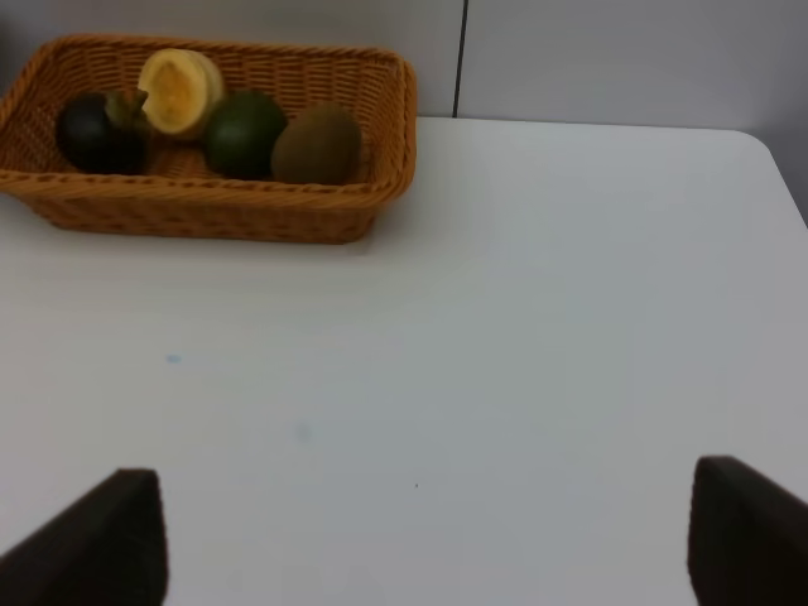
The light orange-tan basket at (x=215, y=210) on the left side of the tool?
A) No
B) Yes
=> B
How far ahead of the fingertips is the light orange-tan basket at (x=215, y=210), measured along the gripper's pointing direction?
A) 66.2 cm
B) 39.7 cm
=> B
